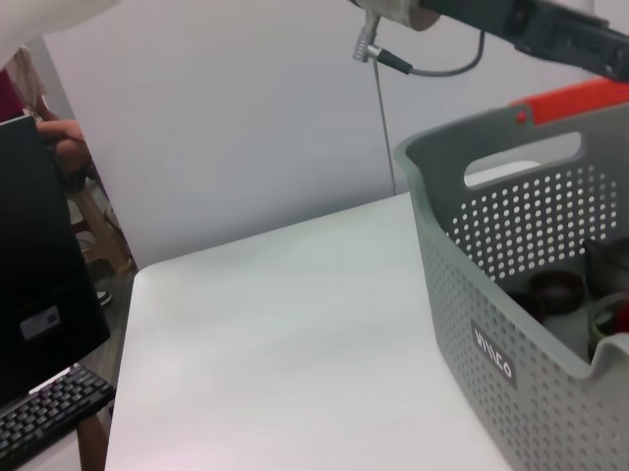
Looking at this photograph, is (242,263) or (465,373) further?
(242,263)

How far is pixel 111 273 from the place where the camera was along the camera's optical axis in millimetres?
2551

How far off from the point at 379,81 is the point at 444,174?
0.340 metres

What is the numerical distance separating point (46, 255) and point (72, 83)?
0.222 meters

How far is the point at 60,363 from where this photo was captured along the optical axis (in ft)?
2.798

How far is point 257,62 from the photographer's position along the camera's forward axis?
30.20 inches

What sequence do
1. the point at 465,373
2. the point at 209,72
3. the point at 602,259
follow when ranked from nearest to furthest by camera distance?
the point at 465,373 → the point at 602,259 → the point at 209,72

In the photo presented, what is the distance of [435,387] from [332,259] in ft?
0.861

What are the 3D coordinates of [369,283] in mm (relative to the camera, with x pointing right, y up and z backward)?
(54, -49, -665)

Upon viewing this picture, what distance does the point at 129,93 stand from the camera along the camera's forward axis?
75.3 cm

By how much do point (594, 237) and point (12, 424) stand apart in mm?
822

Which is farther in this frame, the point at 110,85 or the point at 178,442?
the point at 110,85

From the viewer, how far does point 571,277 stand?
561mm

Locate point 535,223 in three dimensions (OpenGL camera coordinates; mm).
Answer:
(198, 15, -554)

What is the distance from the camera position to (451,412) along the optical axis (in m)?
0.474

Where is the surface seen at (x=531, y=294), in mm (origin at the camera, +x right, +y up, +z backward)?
(193, -51, -549)

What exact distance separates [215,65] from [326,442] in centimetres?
49.5

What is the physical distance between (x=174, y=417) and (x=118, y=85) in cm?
42.5

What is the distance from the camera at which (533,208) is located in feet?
1.794

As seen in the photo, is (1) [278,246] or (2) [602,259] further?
(1) [278,246]

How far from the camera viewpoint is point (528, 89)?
84.9 cm

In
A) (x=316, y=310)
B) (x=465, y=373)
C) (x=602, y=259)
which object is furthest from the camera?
(x=316, y=310)

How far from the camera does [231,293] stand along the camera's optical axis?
0.711 metres
